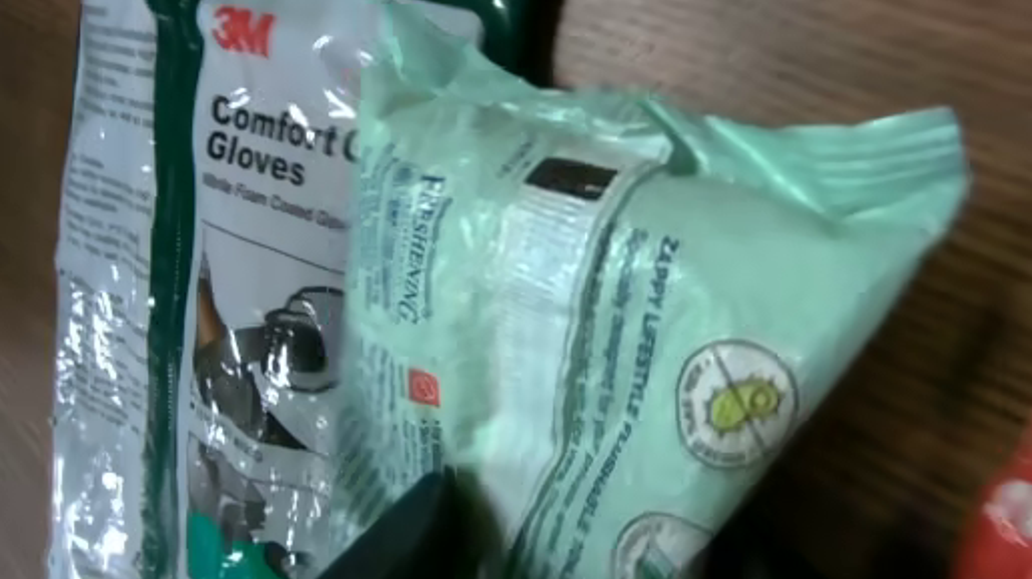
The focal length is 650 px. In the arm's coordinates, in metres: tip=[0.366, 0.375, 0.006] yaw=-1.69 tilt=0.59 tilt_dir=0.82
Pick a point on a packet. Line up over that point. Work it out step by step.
Packet: pixel (632, 261)
Spot straight below the gripper: (577, 505)
Error right in the picture: about 0.016 m
Error up in the picture: about 0.037 m
Picture right, in the arm's axes = (cos(yaw), sin(yaw)) = (cos(-1.69), sin(-1.69)) = (-0.119, -0.993)
Picture up, in the arm's axes = (-sin(yaw), cos(yaw)) = (0.993, -0.119)
Move = error right * picture right + error up * picture up = 0.016 * (-0.119, -0.993) + 0.037 * (0.993, -0.119) = (0.035, -0.020) m
Goal = tip + move = (0.366, 0.375) + (0.035, -0.020) = (0.401, 0.355) m
Length of the move = sqrt(0.035^2 + (-0.020)^2) = 0.040 m
Lined up to begin with (within 0.02 m)? 0.040 >= 0.02, so no
